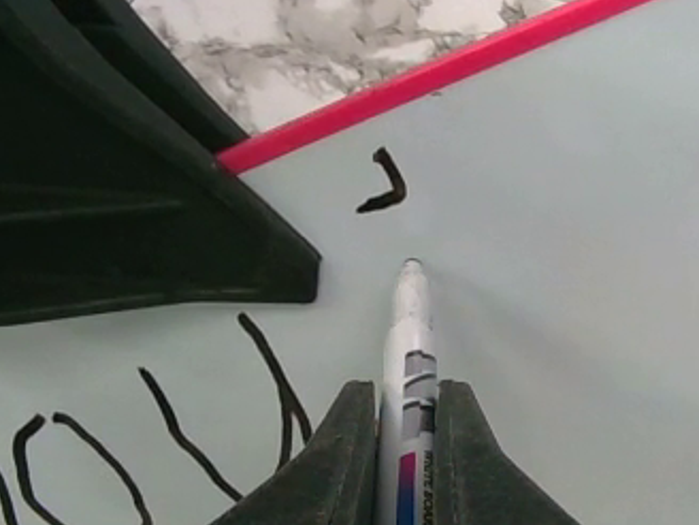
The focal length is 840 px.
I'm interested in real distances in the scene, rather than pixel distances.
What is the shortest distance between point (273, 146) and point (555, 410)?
0.093 metres

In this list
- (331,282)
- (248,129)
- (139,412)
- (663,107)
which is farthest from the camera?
(248,129)

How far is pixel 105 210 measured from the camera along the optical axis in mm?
176

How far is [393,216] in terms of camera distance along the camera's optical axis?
0.189 m

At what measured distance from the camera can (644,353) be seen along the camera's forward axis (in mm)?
194

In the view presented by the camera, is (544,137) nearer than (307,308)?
Yes

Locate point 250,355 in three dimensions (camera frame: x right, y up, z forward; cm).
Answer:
(-2.4, -2.3, 20.7)

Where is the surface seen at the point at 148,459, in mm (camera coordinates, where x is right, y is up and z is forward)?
(-52, -51, 223)

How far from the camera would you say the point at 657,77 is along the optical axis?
6.65 inches

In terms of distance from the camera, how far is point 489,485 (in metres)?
0.095

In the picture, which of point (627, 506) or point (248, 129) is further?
point (248, 129)

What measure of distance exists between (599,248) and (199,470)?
11.7 centimetres

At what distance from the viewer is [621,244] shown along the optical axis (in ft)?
0.603

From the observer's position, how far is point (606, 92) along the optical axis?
0.172 meters

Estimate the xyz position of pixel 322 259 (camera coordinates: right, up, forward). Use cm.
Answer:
(-0.6, 0.1, 19.5)

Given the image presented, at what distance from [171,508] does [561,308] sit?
117mm

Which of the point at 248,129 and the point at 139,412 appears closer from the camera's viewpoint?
the point at 139,412

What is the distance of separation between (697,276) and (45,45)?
0.466 feet

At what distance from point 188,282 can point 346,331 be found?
0.038 meters

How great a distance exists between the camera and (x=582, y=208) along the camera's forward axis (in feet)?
0.597

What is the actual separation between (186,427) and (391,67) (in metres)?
0.353

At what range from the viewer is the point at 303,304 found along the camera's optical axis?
0.200 m

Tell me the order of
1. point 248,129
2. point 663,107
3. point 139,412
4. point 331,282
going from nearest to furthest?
point 663,107 → point 331,282 → point 139,412 → point 248,129
